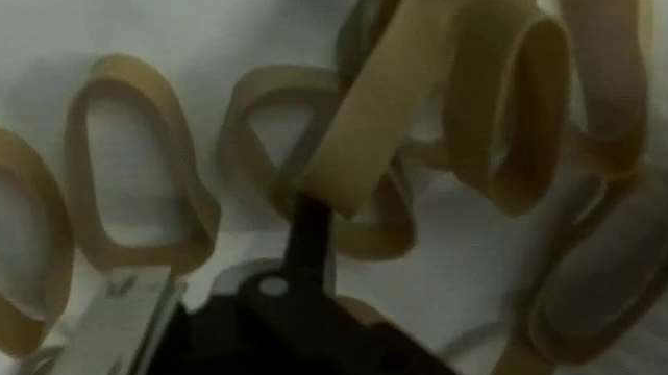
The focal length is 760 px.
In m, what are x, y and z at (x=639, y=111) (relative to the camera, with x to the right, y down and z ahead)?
(0.066, -0.016, 0.159)

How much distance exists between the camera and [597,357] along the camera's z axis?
189 mm

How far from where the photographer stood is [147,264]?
18.3cm

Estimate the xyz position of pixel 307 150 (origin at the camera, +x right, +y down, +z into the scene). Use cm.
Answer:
(-0.6, -0.8, 17.0)

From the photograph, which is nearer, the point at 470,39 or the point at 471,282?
the point at 470,39

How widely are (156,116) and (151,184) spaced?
20 millimetres

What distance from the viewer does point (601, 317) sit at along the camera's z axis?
188 millimetres

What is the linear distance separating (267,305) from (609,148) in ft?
0.306

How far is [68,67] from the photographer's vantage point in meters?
0.163

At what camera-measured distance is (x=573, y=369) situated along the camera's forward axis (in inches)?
7.64

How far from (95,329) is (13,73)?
0.078 metres

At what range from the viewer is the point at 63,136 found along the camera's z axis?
0.172 meters

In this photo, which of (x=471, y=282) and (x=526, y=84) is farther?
(x=471, y=282)

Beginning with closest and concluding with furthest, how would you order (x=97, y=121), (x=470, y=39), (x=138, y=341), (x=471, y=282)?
1. (x=138, y=341)
2. (x=470, y=39)
3. (x=97, y=121)
4. (x=471, y=282)

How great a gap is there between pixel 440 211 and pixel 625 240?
44mm

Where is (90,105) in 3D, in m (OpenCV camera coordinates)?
(-0.052, -0.018, 0.167)

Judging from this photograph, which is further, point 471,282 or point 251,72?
point 471,282

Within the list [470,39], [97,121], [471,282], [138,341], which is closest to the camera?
[138,341]

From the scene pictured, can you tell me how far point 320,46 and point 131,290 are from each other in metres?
0.067

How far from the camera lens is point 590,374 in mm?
193

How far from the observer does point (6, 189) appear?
0.176 meters

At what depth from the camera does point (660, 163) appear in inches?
6.61

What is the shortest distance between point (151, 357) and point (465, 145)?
0.255ft
